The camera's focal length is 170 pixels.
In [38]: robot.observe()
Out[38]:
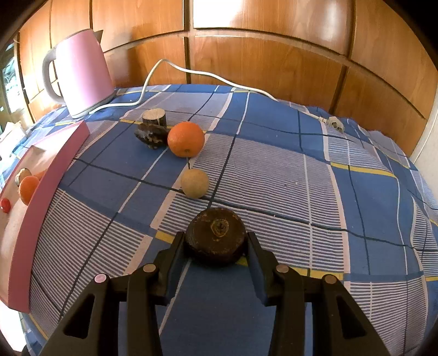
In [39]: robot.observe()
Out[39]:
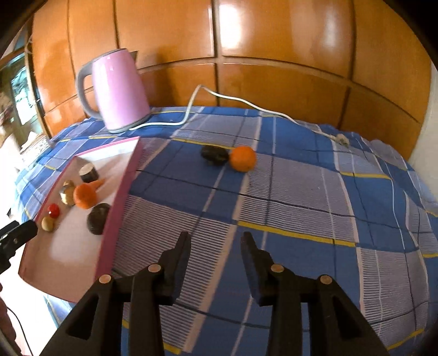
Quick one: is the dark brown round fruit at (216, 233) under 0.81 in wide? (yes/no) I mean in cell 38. No.
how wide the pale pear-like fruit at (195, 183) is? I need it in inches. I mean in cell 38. 1.0 in.
